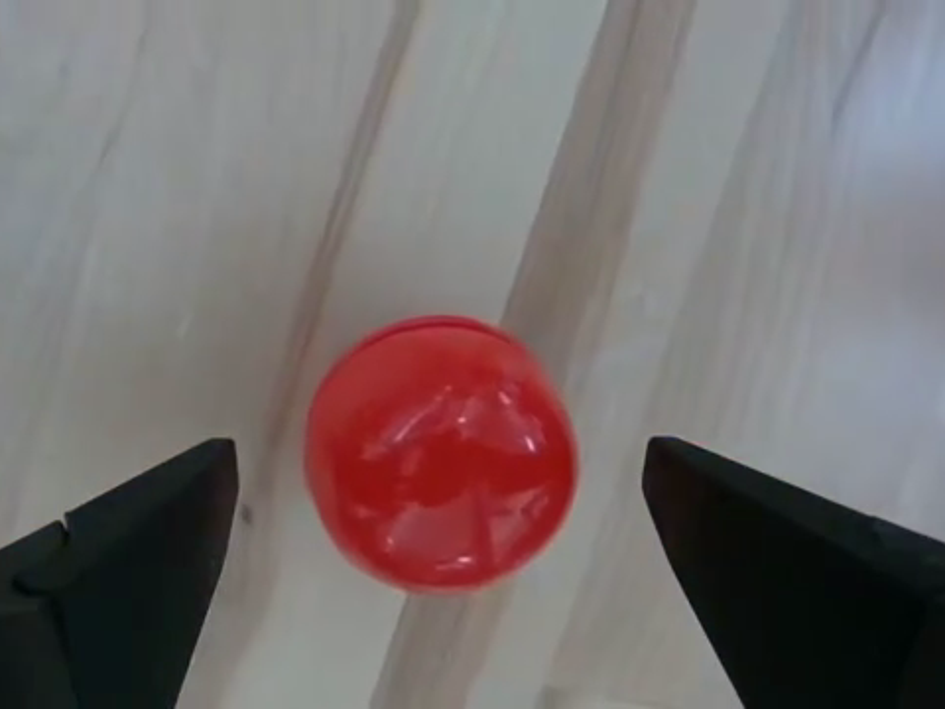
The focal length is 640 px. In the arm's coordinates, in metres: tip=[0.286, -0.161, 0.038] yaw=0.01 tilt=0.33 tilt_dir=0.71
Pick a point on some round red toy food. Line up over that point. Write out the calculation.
Round red toy food: at (438, 432)
Where the gripper would land: (443, 467)
Gap right in the image ≈ 0.000 m
Gap up in the image ≈ 0.006 m
Image right, in the arm's axes = (cos(yaw), sin(yaw)) = (cos(0.01), sin(0.01)) = (1.000, 0.010)
Image up, in the arm's axes = (-sin(yaw), cos(yaw)) = (-0.010, 1.000)
Move = gap right · image right + gap up · image up = 0.000 · (1.000, 0.010) + 0.006 · (-0.010, 1.000) = (0.000, 0.006) m
Target = tip + move = (0.286, -0.161) + (0.000, 0.006) = (0.286, -0.155) m
Distance to move = √(0.000² + 0.006²) = 0.006 m
Lined up before the move (within 0.02 m)? 0.006 < 0.02, so yes
